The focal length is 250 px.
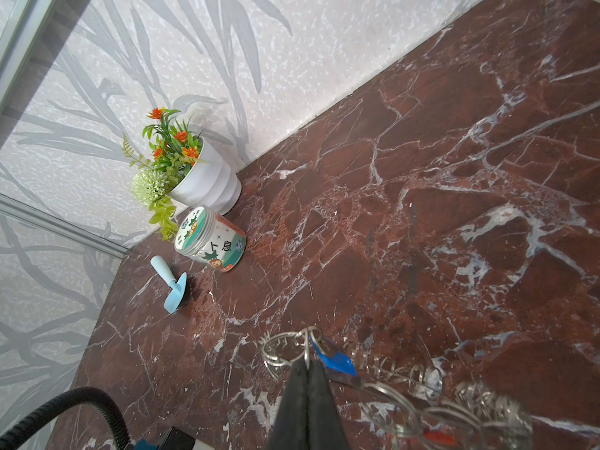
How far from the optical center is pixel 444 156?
11.73 inches

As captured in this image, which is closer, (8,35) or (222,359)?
(222,359)

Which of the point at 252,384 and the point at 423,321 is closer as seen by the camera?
the point at 423,321

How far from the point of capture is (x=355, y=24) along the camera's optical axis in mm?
438

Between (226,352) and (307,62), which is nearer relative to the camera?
(226,352)

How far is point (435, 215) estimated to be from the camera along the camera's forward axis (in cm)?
27.3

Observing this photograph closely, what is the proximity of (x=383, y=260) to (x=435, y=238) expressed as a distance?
5.8 cm

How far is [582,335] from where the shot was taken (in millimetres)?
171

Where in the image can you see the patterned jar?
[212, 242]

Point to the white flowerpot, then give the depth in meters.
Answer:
(210, 182), 0.486 meters

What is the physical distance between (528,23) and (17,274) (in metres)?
1.151

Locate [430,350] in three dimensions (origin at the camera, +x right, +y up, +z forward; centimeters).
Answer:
(11.5, -10.3, 22.0)

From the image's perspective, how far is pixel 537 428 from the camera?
0.540 feet

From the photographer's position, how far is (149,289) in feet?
2.006

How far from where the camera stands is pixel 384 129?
380mm

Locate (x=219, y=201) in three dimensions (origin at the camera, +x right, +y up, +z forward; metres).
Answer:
(-0.162, 0.044, 0.515)

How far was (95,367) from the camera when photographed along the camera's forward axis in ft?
1.958

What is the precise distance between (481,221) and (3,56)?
2.381 feet

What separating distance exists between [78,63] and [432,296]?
0.669 meters
